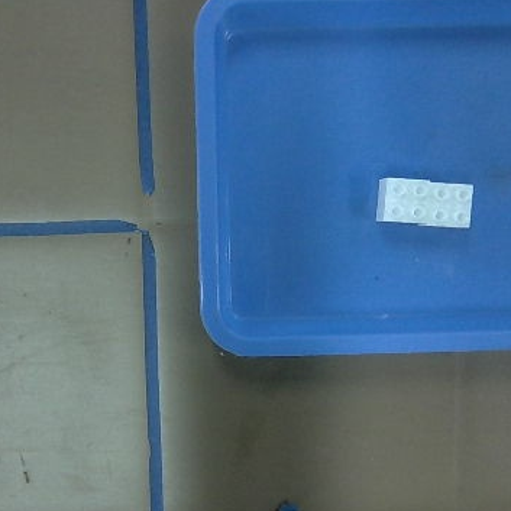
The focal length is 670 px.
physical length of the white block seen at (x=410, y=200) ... 6.8 centimeters
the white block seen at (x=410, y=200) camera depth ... 49.2 centimeters
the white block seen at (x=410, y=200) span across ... 3.3 centimeters
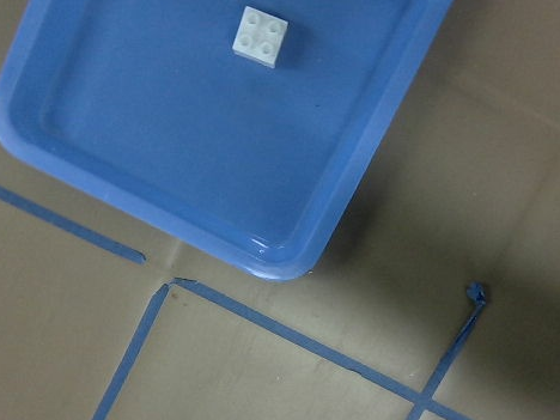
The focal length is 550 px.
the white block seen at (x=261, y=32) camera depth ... 40.3 centimeters
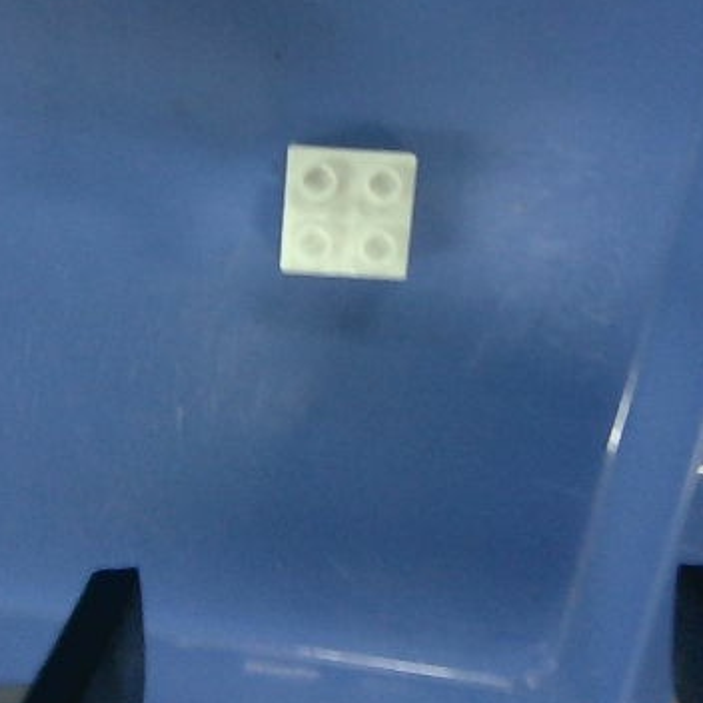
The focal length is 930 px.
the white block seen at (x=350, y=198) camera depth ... 25.2 centimeters
